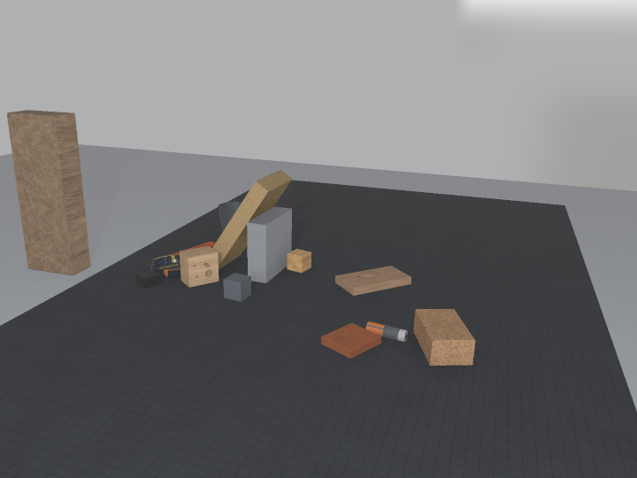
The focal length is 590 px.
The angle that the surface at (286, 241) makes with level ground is 90°.
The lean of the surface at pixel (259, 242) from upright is 0°.
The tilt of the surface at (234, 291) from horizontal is 90°.
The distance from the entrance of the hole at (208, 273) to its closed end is 0.9 centimeters.
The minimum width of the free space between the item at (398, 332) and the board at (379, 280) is 13.7 centimeters.
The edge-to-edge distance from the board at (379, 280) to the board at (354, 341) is 13.7 centimeters.
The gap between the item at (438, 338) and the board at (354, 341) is 5.9 centimeters.
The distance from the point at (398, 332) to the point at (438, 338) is 8.5 centimeters.
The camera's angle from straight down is 72°.
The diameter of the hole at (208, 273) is 1.4 centimeters.
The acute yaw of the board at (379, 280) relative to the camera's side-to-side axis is 28°.
